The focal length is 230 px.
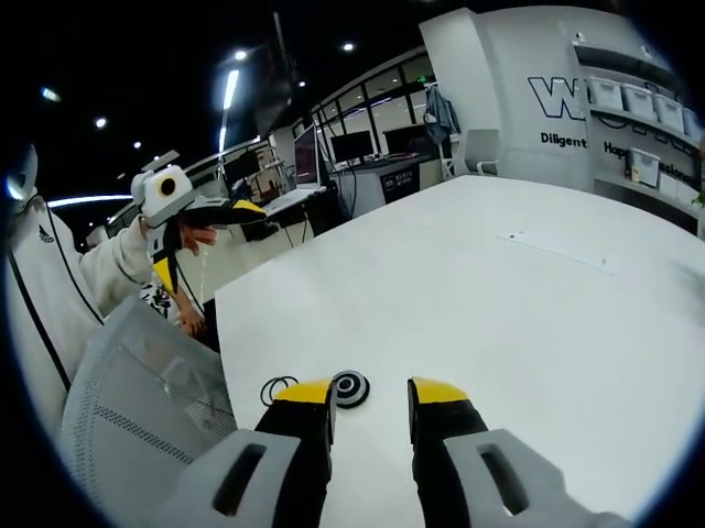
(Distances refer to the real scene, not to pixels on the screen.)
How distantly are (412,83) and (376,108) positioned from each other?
89.6cm

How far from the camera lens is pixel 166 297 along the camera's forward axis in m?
0.70

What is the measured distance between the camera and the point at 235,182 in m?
3.23

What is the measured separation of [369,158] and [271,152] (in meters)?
3.15

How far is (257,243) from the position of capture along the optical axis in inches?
136.23

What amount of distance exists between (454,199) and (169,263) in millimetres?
777

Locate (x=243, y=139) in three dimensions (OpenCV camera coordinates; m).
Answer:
(-2.941, -3.246, 4.562)

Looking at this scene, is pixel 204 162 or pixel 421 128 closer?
pixel 421 128

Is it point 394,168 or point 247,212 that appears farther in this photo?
point 394,168

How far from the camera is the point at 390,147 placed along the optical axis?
130.82 inches

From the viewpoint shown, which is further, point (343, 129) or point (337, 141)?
point (343, 129)

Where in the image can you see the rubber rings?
[274, 387]

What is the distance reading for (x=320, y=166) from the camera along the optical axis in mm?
769

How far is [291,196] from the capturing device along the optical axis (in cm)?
87.8

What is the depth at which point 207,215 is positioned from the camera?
25.6 centimetres

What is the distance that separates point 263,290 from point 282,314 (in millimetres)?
122

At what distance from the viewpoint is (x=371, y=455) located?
0.535 ft

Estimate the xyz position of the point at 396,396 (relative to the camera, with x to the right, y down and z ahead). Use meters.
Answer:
(0.035, 0.132, 0.216)
